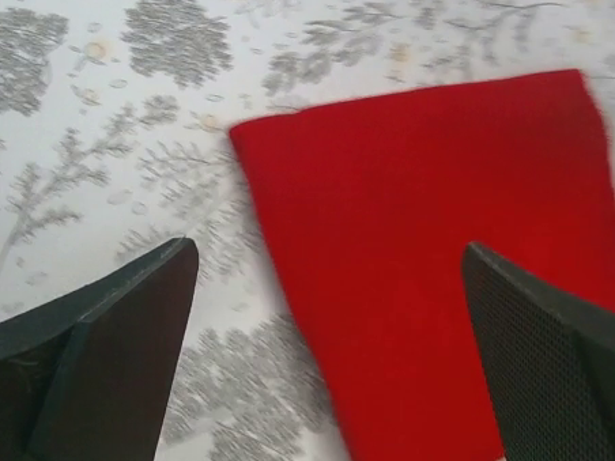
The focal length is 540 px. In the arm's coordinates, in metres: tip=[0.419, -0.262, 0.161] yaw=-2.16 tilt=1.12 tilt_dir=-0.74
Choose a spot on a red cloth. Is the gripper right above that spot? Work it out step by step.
Red cloth: pixel (374, 189)
Where the gripper would land: (245, 278)
Offset right in the picture ~ 0.072 m
Offset up in the picture ~ 0.053 m
Picture right, in the arm's axes = (cos(yaw), sin(yaw)) = (cos(-2.16), sin(-2.16)) = (-0.556, -0.831)
Picture up, in the arm's axes = (-sin(yaw), cos(yaw)) = (0.831, -0.556)
Move = offset right * picture right + offset up * picture up = 0.072 * (-0.556, -0.831) + 0.053 * (0.831, -0.556) = (0.004, -0.089) m
New position = tip + move = (0.419, -0.262) + (0.004, -0.089) = (0.423, -0.351) m
Length of the move = sqrt(0.004**2 + (-0.089)**2) = 0.089 m
Lined up (within 0.02 m)? 0.089 >= 0.02, so no
